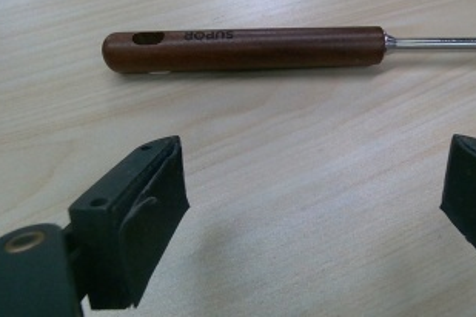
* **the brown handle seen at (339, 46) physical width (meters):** 0.017
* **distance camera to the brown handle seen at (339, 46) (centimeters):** 15.0
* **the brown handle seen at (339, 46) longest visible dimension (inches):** 5.0
